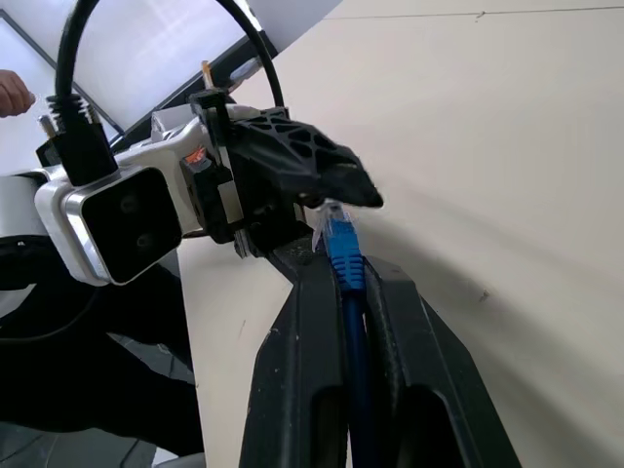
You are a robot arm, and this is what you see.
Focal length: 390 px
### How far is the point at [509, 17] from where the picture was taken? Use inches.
12.8 inches

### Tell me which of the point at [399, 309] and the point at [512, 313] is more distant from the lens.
The point at [512, 313]

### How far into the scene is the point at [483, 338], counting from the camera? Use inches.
6.7 inches

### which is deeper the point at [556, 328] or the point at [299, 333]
The point at [556, 328]

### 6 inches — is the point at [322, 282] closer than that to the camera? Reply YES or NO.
YES

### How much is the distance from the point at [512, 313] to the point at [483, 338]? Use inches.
0.7 inches

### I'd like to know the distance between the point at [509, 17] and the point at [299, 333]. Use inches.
14.7 inches

